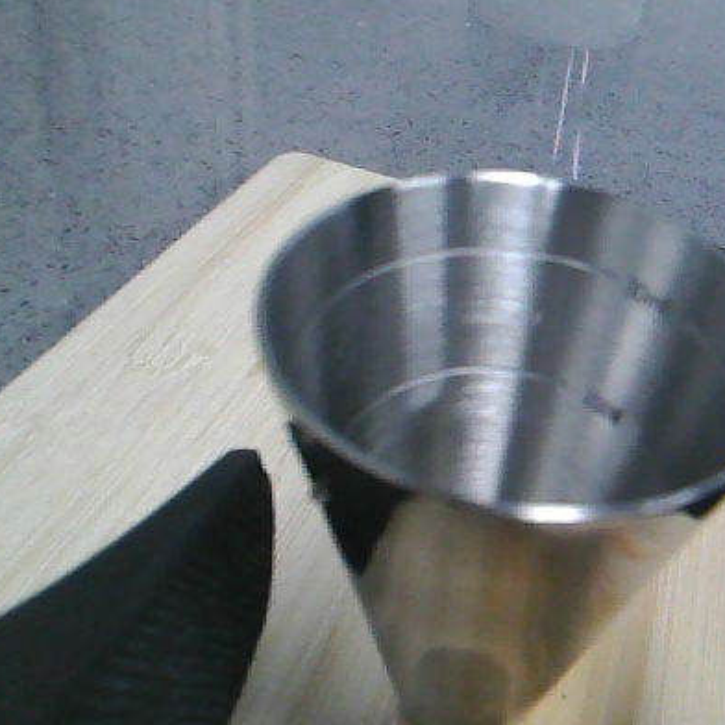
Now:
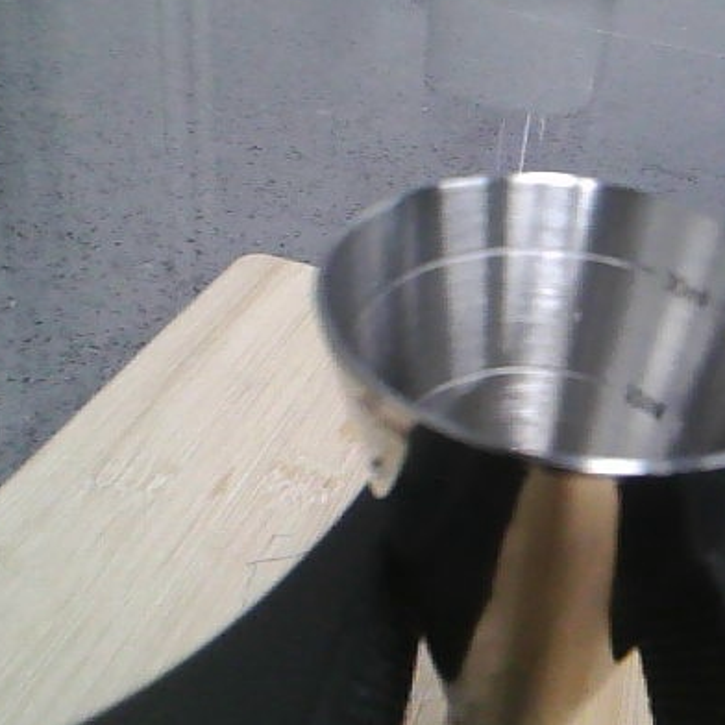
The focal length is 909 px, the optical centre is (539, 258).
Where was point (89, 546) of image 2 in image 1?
[124, 418]
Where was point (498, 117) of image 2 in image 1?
[543, 35]
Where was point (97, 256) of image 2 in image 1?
[136, 153]
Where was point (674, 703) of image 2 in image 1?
on the gripper
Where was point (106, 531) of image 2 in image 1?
[141, 405]
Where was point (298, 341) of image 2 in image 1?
hidden
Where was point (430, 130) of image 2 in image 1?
[472, 45]
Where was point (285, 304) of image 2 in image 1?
[324, 201]
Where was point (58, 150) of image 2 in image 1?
[99, 52]
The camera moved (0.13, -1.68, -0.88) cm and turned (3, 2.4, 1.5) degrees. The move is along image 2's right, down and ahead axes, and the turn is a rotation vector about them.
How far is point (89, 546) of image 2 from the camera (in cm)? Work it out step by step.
Same point in image 1: (124, 418)
Lens distortion: small
With the camera's turn undone = (124, 418) rotated by (-3, -2.4, -1.5) degrees = (77, 483)
Shift in y = 483 − 546 = -63 px
Pixels from centre = 483 − 258 = 225 px
Depth = (focal length × move down − pixels from centre × move ahead) ÷ shift = (909 × (-1.68) − 225 × (-0.88)) ÷ (-63) = (-1527.12 − (-198)) ÷ (-63) = -1329.12 ÷ (-63) = 21.1 cm
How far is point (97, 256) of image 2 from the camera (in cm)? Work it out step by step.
Same point in image 1: (136, 153)
Lens distortion: small
With the camera's turn undone = (136, 153) rotated by (-3, -2.4, -1.5) degrees = (89, 211)
Shift in y = 211 − 256 = -45 px
Pixels from centre = 211 − 258 = -47 px
Depth = (focal length × move down − pixels from centre × move ahead) ÷ shift = (909 × (-1.68) − (-47) × (-0.88)) ÷ (-45) = (-1527.12 − 41.36) ÷ (-45) = -1568.48 ÷ (-45) = 34.9 cm
